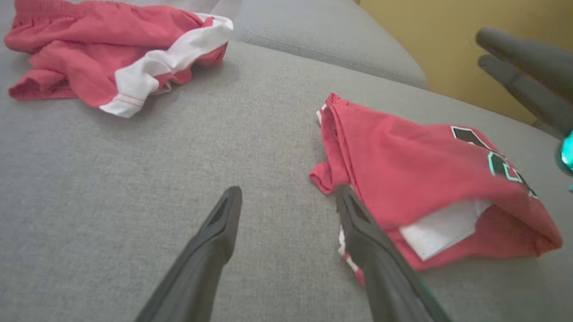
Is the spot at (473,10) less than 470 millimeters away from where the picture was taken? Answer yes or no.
no
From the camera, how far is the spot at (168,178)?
169 millimeters
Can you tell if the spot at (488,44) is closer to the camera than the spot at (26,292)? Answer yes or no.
no
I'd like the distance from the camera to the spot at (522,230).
196 millimeters
